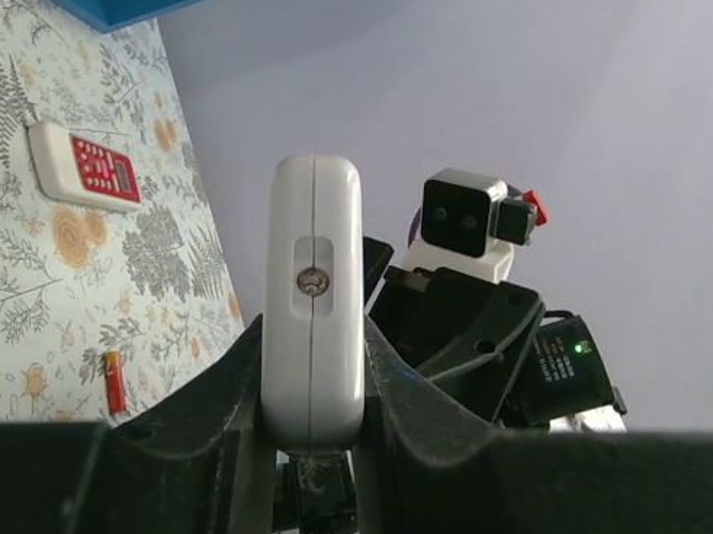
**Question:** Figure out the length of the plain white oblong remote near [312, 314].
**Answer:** ~0.054 m

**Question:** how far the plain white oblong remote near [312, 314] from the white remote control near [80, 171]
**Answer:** ~0.366 m

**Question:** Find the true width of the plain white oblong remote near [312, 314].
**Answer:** ~0.017 m

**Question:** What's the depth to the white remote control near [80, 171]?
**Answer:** ~0.413 m

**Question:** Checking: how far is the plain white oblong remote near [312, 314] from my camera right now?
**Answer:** ~0.098 m

